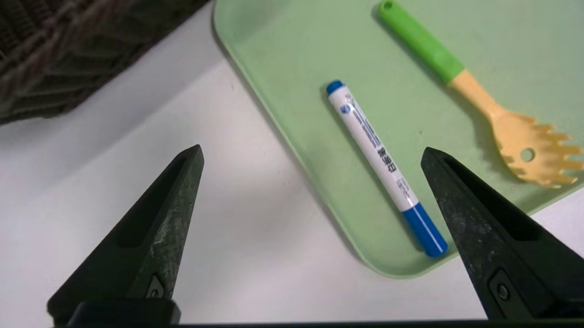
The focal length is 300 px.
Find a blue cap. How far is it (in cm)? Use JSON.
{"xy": [425, 230], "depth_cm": 20.5}
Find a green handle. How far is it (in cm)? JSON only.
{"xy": [430, 48], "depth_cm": 20.7}
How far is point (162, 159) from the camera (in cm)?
25.3
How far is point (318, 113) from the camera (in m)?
0.230
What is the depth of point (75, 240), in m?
0.267
